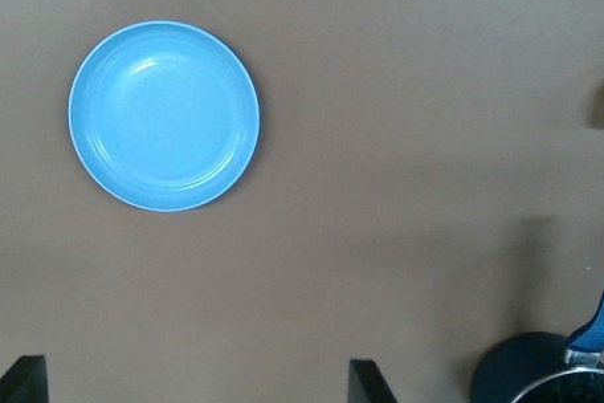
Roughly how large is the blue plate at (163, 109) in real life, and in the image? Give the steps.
Real span ≈ 20.0 cm
Edge pixels: (163, 21), (163, 211)
Apparent span = 211 - 21 = 190 px
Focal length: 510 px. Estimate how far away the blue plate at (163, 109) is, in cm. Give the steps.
Distance = focal length · real span / apparent span = 510 · 20.0 / 190 = 53.7 cm
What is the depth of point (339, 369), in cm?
63.7
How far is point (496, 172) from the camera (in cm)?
57.3
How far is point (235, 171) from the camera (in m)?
0.556
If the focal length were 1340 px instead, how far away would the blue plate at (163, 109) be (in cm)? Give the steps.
Distance = focal length · real span / apparent span = 1340 · 20.0 / 190 = 141.1 cm
